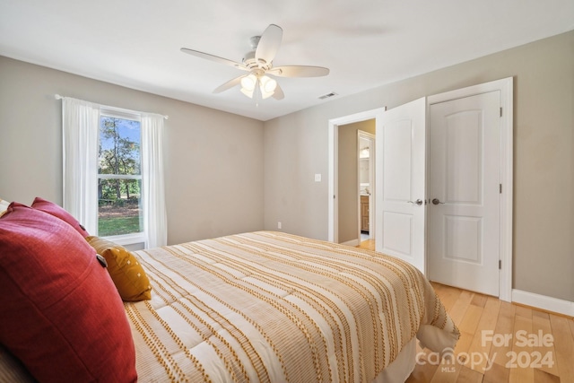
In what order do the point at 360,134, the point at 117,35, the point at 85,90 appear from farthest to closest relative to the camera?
the point at 360,134 > the point at 85,90 > the point at 117,35

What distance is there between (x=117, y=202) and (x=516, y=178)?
447 cm

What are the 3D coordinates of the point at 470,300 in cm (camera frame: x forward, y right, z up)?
(238, 180, -107)

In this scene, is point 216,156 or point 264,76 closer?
point 264,76

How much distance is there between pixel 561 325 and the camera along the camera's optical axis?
6.37 feet

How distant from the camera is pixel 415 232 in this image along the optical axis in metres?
2.71

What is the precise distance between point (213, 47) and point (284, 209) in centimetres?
281

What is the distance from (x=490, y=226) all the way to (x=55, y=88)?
483cm

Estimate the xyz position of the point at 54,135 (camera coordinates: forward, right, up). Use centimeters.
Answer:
(265, -255, 61)

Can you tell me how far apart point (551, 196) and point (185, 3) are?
3.41 m

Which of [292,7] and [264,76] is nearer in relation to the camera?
[292,7]

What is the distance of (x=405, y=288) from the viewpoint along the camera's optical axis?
1331mm

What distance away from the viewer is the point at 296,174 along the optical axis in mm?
4250

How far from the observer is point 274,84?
2.20m

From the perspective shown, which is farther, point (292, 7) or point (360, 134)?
point (360, 134)

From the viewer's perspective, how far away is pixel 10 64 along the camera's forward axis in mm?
2436

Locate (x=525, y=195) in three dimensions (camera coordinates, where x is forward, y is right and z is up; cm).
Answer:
(227, 222, -4)

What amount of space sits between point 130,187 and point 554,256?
4647 millimetres

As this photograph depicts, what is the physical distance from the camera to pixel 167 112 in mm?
3506

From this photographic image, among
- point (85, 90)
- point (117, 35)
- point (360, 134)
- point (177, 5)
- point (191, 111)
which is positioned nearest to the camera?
point (177, 5)

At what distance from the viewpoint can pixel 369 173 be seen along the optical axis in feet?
16.8

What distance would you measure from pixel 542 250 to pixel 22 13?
15.4ft

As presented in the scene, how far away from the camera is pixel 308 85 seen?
315cm
